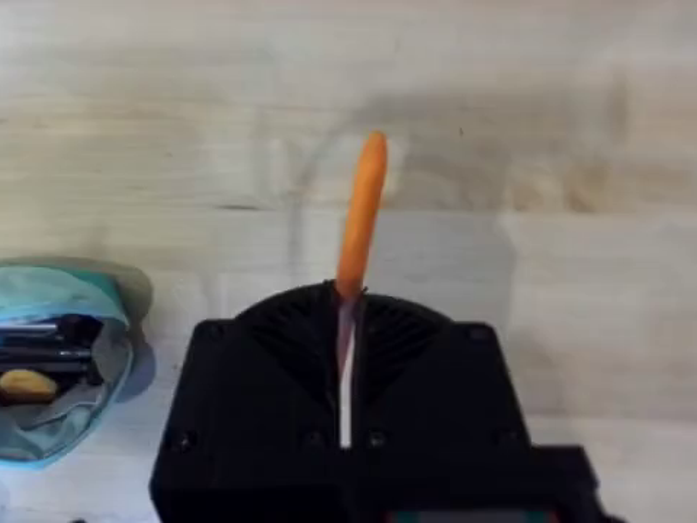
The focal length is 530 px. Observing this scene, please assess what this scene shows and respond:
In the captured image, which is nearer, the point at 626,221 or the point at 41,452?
the point at 41,452

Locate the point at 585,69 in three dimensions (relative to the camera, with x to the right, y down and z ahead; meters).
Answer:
(0.148, -0.121, 0.333)

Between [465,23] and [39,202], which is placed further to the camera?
[39,202]

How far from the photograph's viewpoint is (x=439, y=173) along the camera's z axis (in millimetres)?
347

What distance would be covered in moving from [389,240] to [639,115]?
0.574 feet

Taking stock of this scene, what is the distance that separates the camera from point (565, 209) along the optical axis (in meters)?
0.35

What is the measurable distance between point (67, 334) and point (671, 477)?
416mm

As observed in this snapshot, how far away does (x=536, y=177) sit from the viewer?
34.4 cm

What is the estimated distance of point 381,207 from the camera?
1.155 feet

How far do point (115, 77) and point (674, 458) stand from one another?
0.46m

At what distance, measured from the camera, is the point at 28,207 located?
0.36 m

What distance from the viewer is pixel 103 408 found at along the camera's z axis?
320mm

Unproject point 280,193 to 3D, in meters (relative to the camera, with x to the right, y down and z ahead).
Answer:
(-0.045, -0.045, 0.353)

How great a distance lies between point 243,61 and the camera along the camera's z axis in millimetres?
341

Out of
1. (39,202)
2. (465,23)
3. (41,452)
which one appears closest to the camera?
(41,452)

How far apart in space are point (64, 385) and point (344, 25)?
0.30 meters

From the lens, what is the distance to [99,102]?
34.9cm
